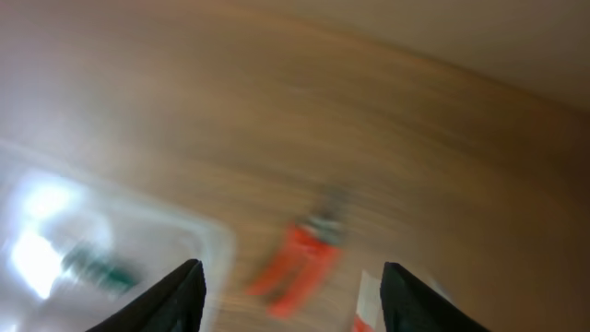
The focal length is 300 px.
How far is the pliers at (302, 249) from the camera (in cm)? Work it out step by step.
Real span ≈ 6.3 cm
Edge pixels: (286, 238), (329, 268)
Span in the image = sqrt((329 - 286)^2 + (268 - 238)^2) = 52 px
Distance = focal length * real span / span in the image = 300 * 6.3 / 52 = 36.3 cm
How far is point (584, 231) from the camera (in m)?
0.419
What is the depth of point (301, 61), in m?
0.421
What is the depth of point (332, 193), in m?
0.379
